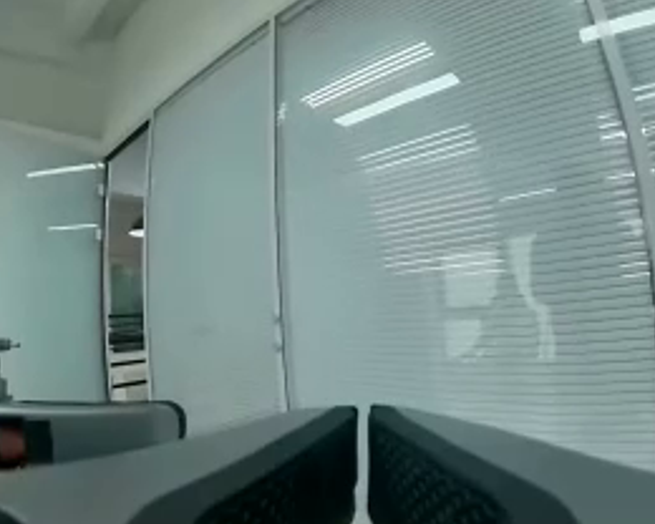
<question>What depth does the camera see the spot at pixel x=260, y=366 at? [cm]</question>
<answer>139.2</answer>
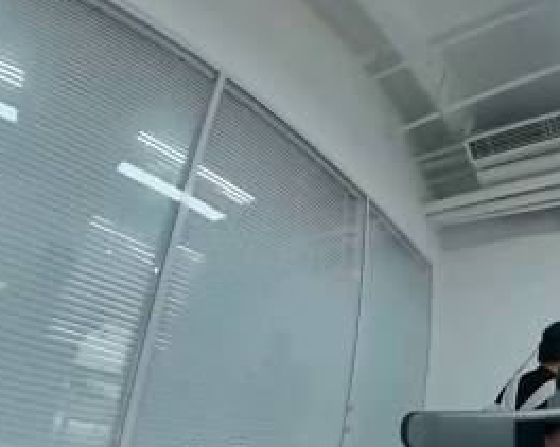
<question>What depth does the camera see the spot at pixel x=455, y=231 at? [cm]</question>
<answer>288.9</answer>
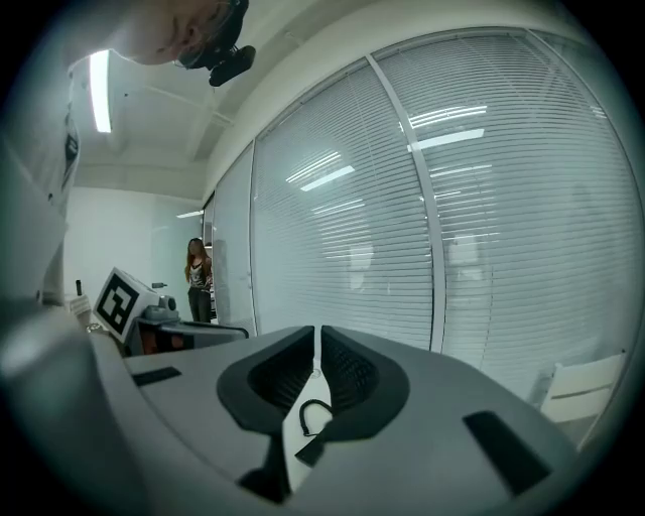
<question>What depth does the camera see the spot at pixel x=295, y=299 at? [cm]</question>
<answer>77.9</answer>
